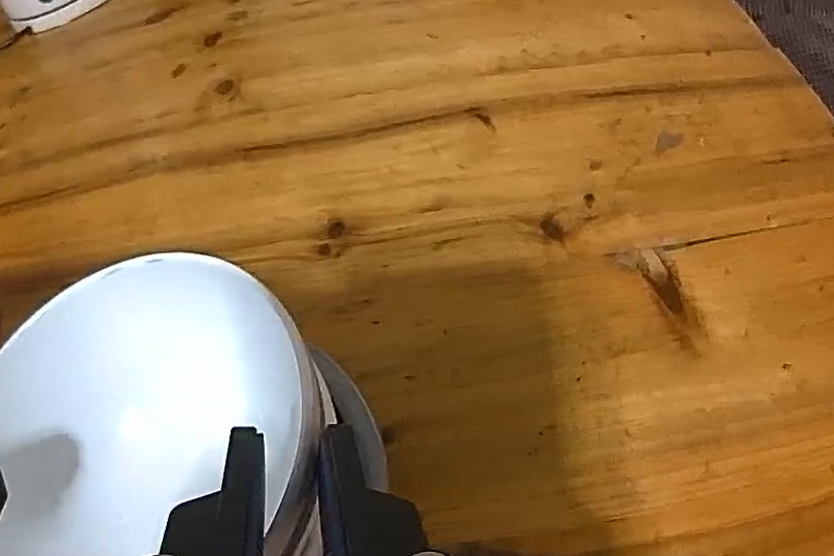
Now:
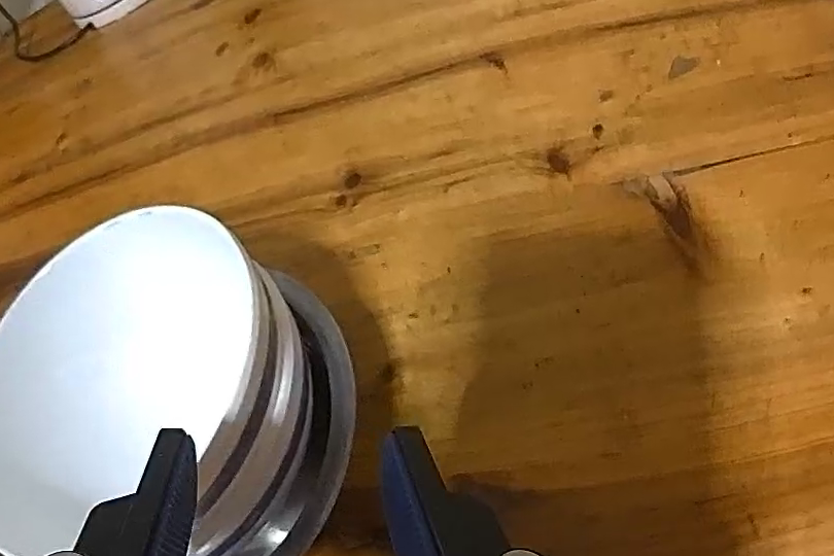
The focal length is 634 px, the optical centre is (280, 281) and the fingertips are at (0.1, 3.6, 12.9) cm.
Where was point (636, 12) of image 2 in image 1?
[622, 82]
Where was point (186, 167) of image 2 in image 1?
[145, 195]
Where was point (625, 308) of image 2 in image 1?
[623, 379]
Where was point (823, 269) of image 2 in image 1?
[800, 346]
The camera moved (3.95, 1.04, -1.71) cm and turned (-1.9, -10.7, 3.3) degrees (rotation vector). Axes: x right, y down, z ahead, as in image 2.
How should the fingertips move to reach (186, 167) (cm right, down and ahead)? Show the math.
Same point in image 1: (145, 195)
Lens distortion: small
Without the rotation = (145, 195) rotated by (1.9, 10.7, -3.3) degrees = (260, 180)
Disparity in x = 260 - 186 = 74 px
Pixels from centre = 260 - 280 = -20 px
Depth = (focal length × move right - pixels from centre × move ahead) / disparity = (634 × 3.95 - (-20) × (-1.71)) / 74 = (2504.3 - 34.2) / 74 = 2470.1 / 74 = 33.4 cm
Right of the camera = (x - centre x) × depth / focal length = (186 - 280) × 33.4 / 634 = -5.0 cm
Down from the camera = (y - centre y) × depth / focal length = (167 - 281) × 33.4 / 634 = -6.0 cm
From the fingertips = (right, down, depth) - fingertips = (-5.0, -6.0, 33.4) - (0.1, 3.6, 12.9) = (-5.1, -9.6, 20.5) cm
Would the fingertips close on that exact spot? no
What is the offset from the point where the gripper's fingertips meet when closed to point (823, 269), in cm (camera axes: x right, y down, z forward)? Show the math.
Same point in image 1: (800, 346)
Lens distortion: too large to triangulate
Depth by eye ≈ 15.0 cm
Right of the camera ≈ 17.7 cm
Down from the camera ≈ -0.4 cm
From the fingertips = (right, down, depth) - fingertips = (17.7, -0.4, 15.0) - (0.1, 3.6, 12.9) = (17.6, -4.0, 2.1) cm
Would the fingertips close on that exact spot? no
